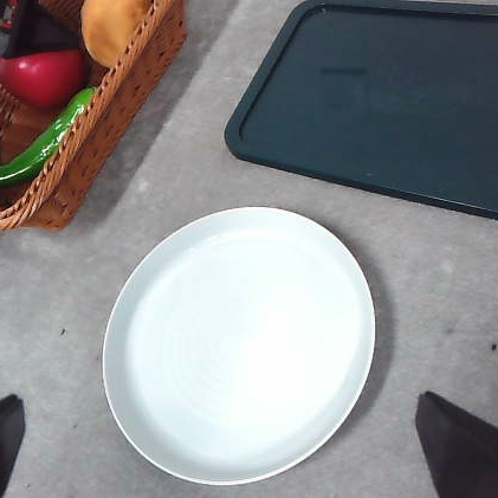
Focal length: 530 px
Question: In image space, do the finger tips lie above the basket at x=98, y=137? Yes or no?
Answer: No

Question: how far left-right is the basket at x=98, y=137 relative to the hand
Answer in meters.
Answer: 0.101 m to the left

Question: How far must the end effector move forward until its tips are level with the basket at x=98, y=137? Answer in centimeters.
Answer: 35.6 cm

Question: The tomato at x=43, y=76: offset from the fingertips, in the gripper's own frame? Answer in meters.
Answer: 0.157 m to the left, 0.071 m up and 0.406 m forward

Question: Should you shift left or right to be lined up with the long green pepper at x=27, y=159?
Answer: Left

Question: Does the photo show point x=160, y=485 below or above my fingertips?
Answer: Below

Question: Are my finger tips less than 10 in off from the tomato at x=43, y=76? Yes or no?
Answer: No

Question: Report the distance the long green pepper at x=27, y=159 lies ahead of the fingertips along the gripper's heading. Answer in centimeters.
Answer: 35.7 cm

